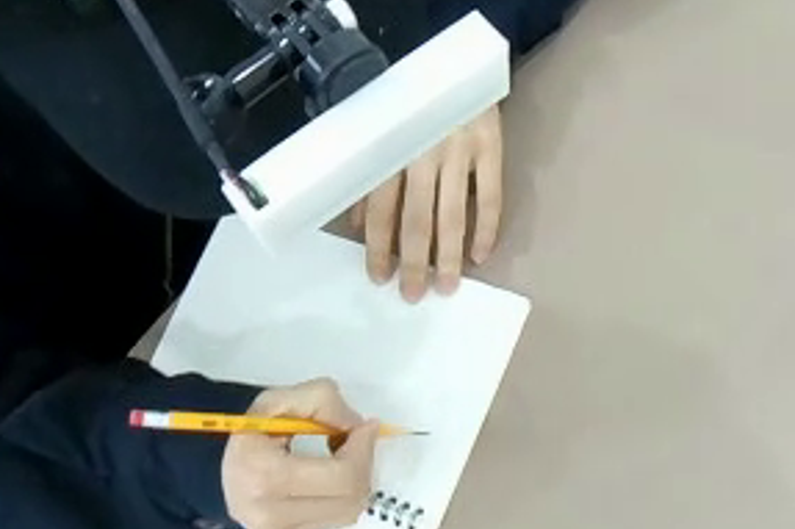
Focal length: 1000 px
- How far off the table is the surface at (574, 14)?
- Its height is 0.000 meters.
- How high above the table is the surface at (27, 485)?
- It's 0.068 meters up.
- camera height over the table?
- The camera is at 0.538 meters.
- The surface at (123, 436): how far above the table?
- Its height is 0.064 meters.
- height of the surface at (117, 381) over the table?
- It's 0.049 meters up.
